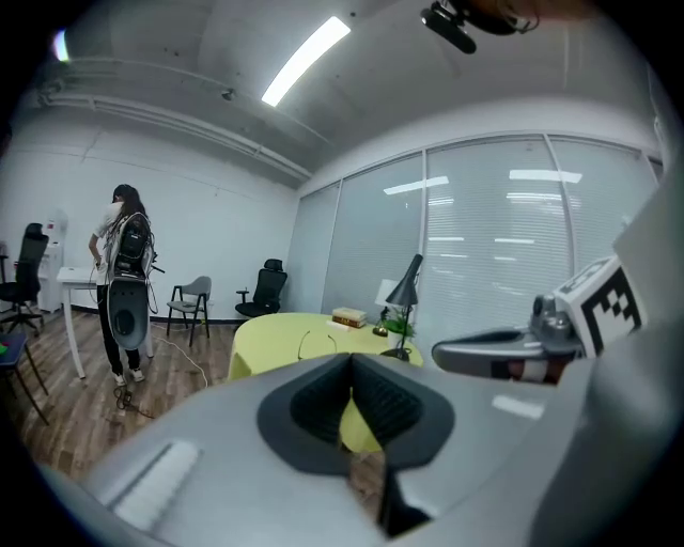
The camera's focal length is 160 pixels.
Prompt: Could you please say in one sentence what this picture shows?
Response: It is a wide-angle view from a gripper in a room with a round yellow-green table, several chairs and a person standing at a white table.

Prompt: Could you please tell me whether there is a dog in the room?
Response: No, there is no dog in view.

Prompt: Give me the depth of the table at [266, 339].
Response: Roughly 0.70 m.

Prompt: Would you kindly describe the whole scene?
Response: A fisheye camera looks past grey gripper parts into a room with a wooden-look floor, white walls and glass panels with blinds behind them. A yellow-green table holds a black desk lamp, some books and a plant, with chairs standing further back. On the left, a person with long dark hair and equipment on their back stands by a white table.

Prompt: Depth estimate for point [333, 219], please.
Response: It's roughly 2.03 m from the lens.

